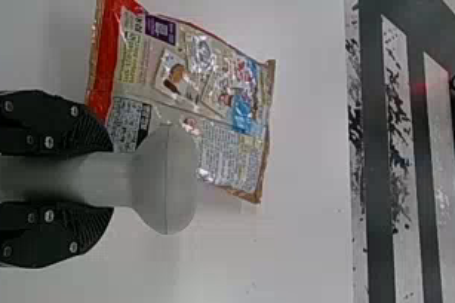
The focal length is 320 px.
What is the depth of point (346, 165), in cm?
54.0
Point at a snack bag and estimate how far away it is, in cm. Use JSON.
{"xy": [171, 76], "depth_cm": 28.8}
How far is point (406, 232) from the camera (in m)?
2.241
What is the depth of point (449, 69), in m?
3.199
